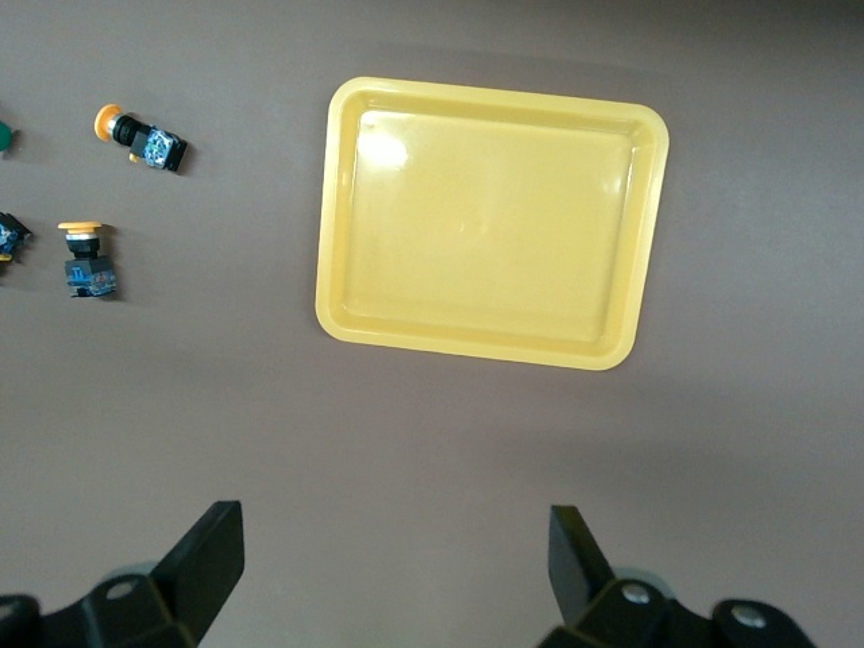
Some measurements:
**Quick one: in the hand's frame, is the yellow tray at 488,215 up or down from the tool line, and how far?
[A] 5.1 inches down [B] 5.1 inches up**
B

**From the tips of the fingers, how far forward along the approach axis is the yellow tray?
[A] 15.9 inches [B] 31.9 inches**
A

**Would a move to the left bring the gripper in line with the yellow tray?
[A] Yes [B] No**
B

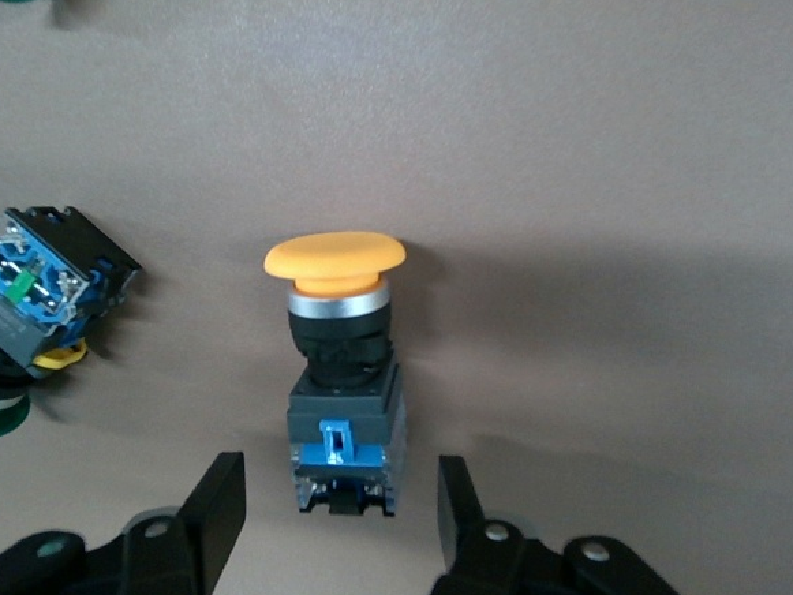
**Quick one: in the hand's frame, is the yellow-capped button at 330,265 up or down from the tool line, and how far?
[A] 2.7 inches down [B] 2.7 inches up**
B

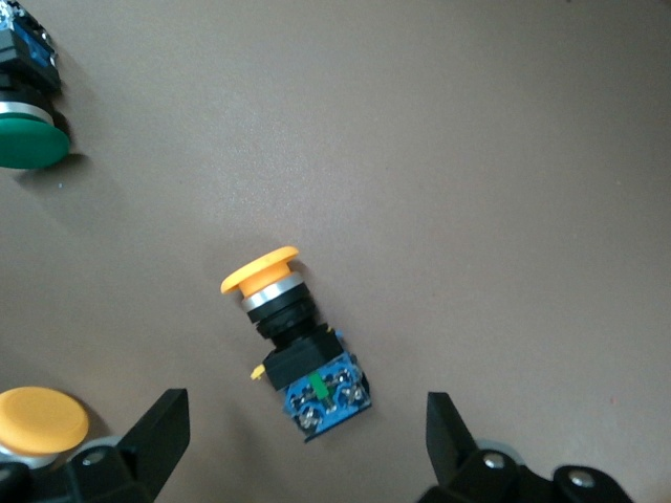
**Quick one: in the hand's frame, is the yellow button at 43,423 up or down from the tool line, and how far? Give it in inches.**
0.5 inches down

